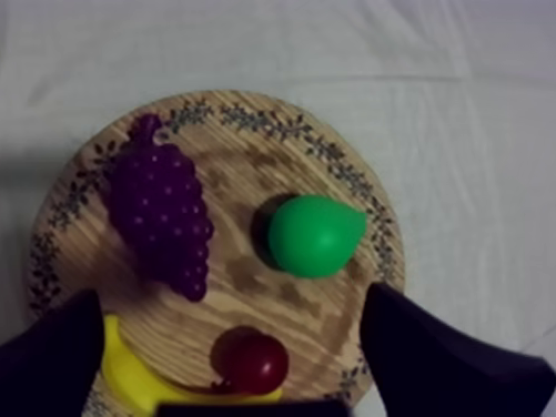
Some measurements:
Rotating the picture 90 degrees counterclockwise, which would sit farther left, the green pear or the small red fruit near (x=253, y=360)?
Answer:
the green pear
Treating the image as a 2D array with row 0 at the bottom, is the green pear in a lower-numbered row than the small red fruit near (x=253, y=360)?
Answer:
no
